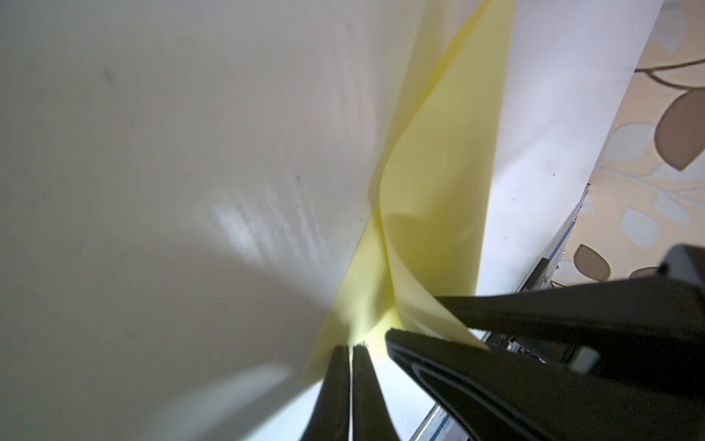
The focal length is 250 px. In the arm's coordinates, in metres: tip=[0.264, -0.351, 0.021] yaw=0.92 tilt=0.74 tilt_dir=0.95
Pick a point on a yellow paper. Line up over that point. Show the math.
Yellow paper: pixel (393, 302)
Going straight down, the gripper lands at: (342, 348)
Error right in the image ≈ 0.026 m
Error up in the image ≈ 0.009 m
Image right, in the arm's axes = (cos(yaw), sin(yaw)) = (cos(0.92), sin(0.92)) = (0.606, 0.796)
Image up, in the arm's axes = (-sin(yaw), cos(yaw)) = (-0.796, 0.606)
Move = error right * image right + error up * image up = 0.026 * (0.606, 0.796) + 0.009 * (-0.796, 0.606) = (0.009, 0.026) m
New position = tip + move = (0.264, -0.351) + (0.009, 0.026) = (0.273, -0.325) m
Distance to move = sqrt(0.009^2 + 0.026^2) = 0.028 m
Lined up before moving (within 0.02 m)? 0.028 >= 0.02, so no
